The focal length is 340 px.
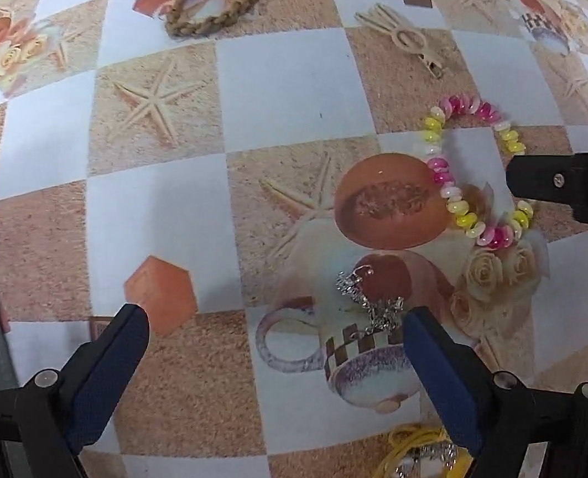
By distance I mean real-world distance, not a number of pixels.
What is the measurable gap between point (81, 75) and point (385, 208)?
0.553 feet

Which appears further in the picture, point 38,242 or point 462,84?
point 462,84

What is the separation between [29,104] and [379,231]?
0.196m

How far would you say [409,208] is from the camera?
5.49 inches

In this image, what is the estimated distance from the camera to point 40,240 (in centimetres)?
12.9

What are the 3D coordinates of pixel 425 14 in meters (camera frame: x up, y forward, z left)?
(0.128, 0.157, -0.079)

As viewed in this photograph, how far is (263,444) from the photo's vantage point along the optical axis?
123mm

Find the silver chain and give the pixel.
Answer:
[372, 308]

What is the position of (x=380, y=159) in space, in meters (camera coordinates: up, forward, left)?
(0.034, 0.142, -0.038)

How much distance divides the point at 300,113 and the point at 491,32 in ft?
0.471

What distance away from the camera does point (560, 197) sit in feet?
0.343

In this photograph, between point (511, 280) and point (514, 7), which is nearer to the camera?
point (511, 280)

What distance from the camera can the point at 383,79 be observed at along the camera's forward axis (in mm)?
148

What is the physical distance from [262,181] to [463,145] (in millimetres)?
97

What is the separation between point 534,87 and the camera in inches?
6.10

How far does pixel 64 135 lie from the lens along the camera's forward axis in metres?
0.136

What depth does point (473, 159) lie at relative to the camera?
14.5cm
